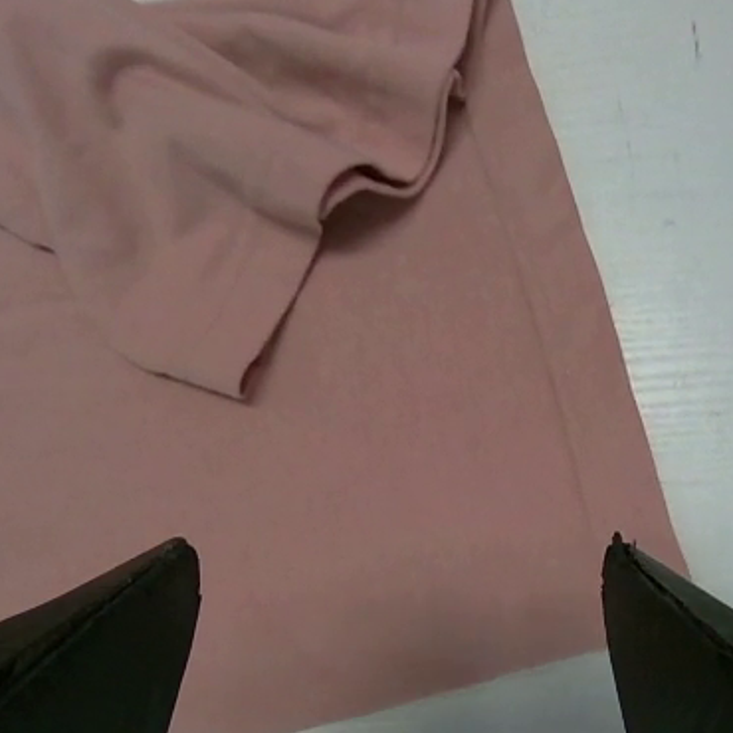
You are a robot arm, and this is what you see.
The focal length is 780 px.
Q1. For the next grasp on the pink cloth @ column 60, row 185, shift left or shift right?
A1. left

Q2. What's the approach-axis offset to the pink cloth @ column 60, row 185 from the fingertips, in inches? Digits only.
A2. 6.5

